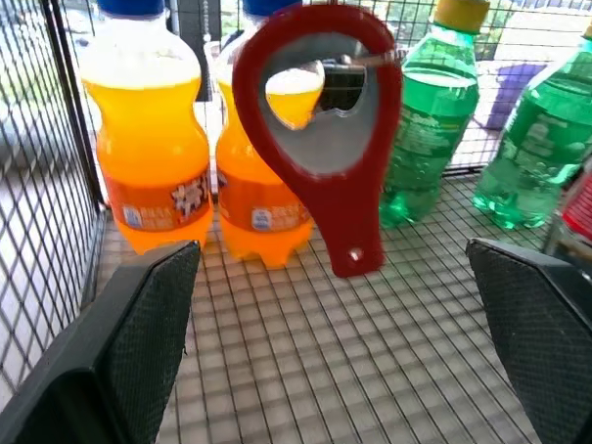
pixel (209, 441) depth from viewpoint	0.184m
3D distance between pixel (139, 110) and pixel (558, 173)	0.323m
3D dist pixel (209, 441) to pixel (469, 88)	0.279m
pixel (186, 286) to pixel (214, 315) dist	0.163m
sensor-to-pixel (214, 315) distance	0.244m
distance from camera to pixel (109, 319)	0.063m
depth order pixel (139, 110) vs pixel (558, 173) - farther	Pixel (558, 173)
pixel (186, 286) camera distance	0.089m
